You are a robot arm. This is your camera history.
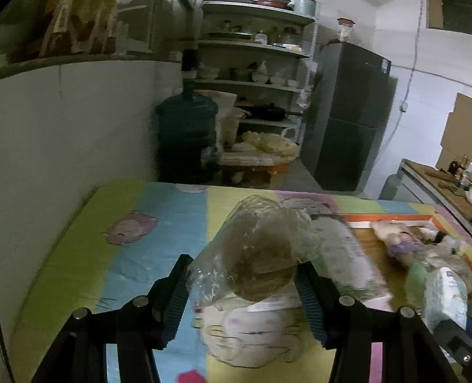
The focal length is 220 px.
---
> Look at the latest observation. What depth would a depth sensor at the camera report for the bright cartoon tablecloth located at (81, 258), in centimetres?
23.9
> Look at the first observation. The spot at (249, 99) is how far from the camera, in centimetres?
199.2
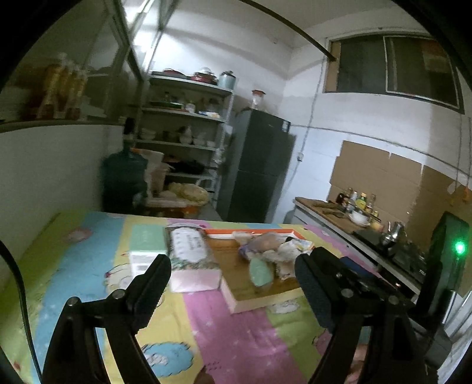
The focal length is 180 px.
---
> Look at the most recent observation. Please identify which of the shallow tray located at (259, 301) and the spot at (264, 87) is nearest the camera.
shallow tray located at (259, 301)
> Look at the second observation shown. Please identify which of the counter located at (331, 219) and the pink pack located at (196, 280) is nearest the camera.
pink pack
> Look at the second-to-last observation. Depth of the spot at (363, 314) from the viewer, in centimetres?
6.0
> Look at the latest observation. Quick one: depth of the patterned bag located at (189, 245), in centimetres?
31.5
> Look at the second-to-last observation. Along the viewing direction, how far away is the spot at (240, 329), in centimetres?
19.0
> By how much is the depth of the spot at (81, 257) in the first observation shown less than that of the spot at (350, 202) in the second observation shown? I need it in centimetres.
102.1
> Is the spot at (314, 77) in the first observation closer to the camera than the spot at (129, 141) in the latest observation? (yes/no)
No
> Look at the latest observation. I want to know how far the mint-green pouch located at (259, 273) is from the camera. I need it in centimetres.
32.0
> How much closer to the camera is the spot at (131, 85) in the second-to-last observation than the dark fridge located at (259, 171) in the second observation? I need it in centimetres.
160.2
